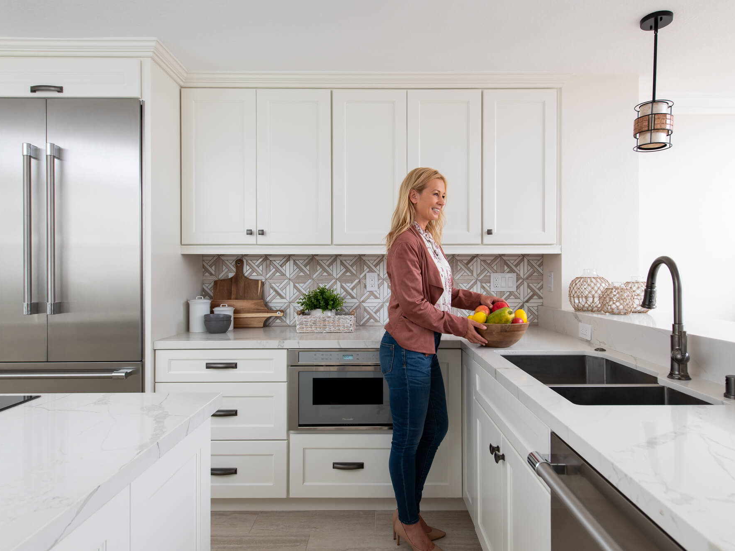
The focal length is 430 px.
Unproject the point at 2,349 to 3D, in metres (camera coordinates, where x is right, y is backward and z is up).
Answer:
(-1.75, -2.14, -0.36)

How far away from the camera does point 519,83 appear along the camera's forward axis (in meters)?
2.41

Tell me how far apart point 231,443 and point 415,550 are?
1.02 meters

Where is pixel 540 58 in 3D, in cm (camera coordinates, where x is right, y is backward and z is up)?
(91, -223, 114)

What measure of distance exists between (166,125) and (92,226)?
2.14ft

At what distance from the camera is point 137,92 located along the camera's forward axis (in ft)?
7.10

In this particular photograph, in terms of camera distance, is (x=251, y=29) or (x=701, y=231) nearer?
(x=251, y=29)

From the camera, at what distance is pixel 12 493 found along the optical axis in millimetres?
605

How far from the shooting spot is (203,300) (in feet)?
8.39

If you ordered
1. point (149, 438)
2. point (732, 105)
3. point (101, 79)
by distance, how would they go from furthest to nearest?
point (732, 105)
point (101, 79)
point (149, 438)

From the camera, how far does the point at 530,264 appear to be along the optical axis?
2770 millimetres

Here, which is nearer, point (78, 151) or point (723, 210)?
point (78, 151)

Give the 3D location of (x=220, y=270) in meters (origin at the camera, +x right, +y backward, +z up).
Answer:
(-0.95, -2.83, 0.03)

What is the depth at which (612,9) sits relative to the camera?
180cm

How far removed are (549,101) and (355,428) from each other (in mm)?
2096

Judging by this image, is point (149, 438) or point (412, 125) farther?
point (412, 125)

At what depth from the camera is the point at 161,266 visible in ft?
7.47

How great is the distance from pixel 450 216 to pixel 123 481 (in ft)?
6.76

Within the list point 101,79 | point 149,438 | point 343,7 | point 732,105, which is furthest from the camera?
point 732,105

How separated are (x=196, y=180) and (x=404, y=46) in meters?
1.35

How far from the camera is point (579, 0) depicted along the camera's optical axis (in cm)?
175

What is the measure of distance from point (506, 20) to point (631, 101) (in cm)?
105

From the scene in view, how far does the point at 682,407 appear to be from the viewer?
1027mm
